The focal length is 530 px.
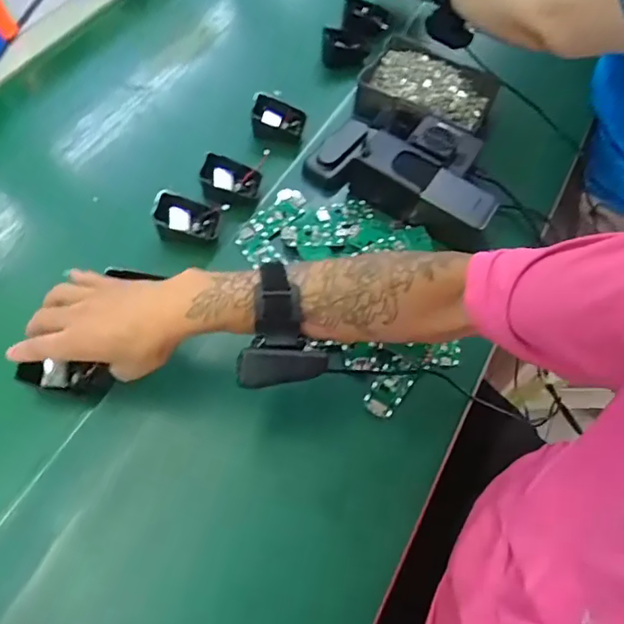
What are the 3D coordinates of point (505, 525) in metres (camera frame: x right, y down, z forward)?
(0.180, 0.199, 0.495)

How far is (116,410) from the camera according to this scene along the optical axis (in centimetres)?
47.9

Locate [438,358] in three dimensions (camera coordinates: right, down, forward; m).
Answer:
(0.126, 0.046, 0.531)

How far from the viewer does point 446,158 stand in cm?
60.4

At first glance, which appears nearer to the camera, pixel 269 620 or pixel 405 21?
pixel 269 620

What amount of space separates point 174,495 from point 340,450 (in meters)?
0.158

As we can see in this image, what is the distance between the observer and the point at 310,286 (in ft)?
1.354

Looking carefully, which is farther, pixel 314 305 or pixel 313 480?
pixel 313 480

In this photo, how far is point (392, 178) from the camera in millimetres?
577

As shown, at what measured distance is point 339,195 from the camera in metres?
0.624

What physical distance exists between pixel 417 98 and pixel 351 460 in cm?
45.5

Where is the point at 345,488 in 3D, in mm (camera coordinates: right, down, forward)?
(31, 165, 499)

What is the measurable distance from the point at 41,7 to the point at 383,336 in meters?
0.807

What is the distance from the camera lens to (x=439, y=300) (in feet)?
1.337

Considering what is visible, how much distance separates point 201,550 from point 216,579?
1.18 inches

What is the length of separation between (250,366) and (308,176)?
0.933ft

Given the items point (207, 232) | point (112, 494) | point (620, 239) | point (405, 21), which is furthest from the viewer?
point (405, 21)

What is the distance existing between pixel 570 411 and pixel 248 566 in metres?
0.411

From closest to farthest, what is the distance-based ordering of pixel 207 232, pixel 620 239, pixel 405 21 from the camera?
pixel 620 239 < pixel 207 232 < pixel 405 21

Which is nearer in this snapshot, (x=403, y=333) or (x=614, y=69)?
(x=403, y=333)

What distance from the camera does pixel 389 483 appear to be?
1.631ft

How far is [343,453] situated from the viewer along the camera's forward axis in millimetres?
497

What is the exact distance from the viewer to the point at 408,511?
49.5 cm
